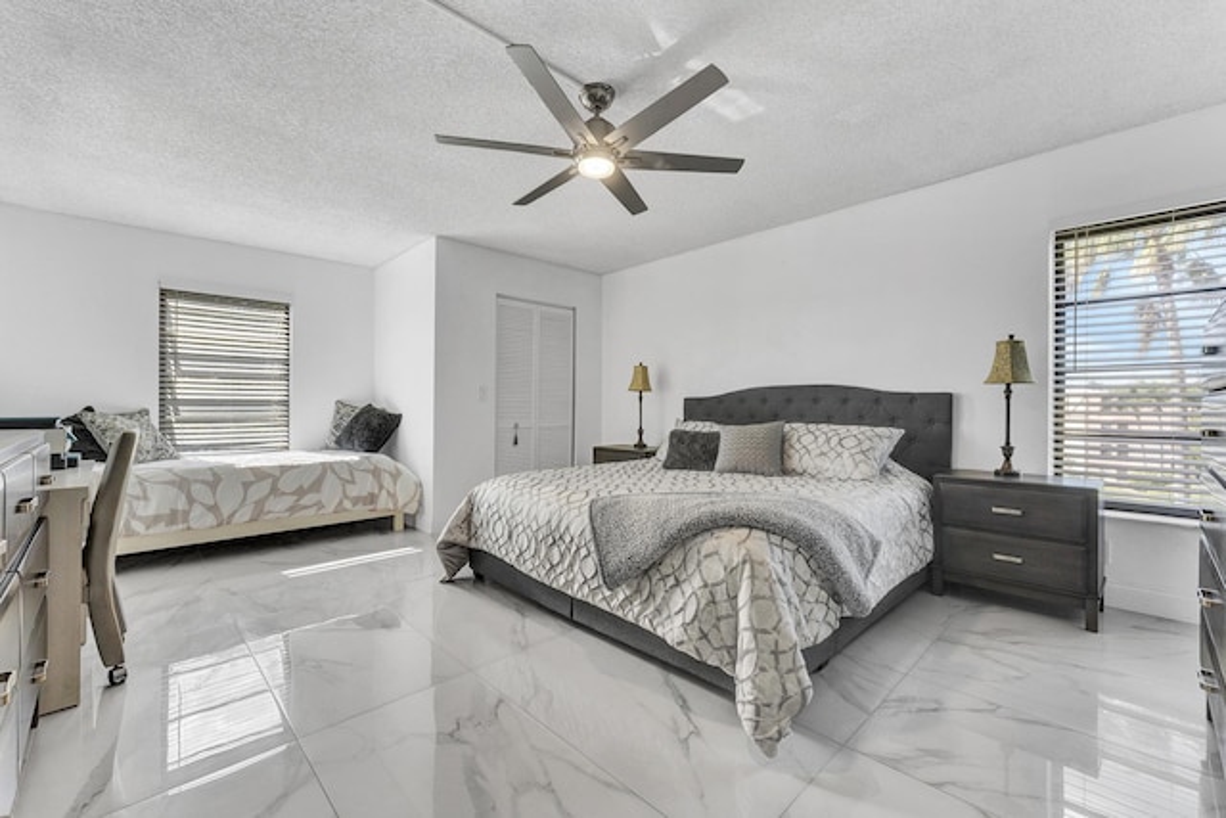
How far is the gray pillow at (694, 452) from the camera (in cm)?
372.7
